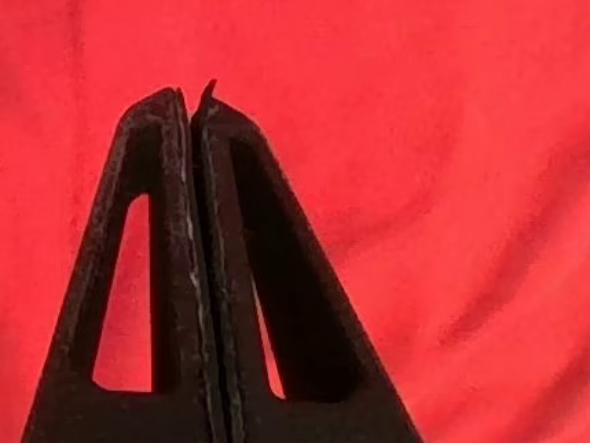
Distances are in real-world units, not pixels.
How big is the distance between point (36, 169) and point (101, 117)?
15 millimetres

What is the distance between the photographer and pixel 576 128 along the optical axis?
0.641ft

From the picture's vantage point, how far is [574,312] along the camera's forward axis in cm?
21.9

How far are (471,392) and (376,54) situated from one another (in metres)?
0.084

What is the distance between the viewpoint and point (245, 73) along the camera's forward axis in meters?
0.165

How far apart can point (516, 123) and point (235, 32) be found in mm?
63

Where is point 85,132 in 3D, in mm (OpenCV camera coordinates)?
(-38, -16, 158)

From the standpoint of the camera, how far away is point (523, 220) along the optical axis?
0.200 m

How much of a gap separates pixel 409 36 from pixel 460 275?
2.15 inches

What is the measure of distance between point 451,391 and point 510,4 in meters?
0.085

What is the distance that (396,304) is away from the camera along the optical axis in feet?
0.640

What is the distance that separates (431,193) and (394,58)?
0.031 metres

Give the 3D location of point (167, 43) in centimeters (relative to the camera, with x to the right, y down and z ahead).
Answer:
(-2.3, -3.2, 15.7)

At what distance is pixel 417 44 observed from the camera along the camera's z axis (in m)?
0.174

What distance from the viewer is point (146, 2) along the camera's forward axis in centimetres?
15.1

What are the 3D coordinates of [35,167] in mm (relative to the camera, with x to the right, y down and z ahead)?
(-47, -10, 157)

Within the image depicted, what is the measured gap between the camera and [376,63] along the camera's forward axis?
17.3cm

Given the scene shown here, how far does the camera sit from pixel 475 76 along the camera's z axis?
0.595ft
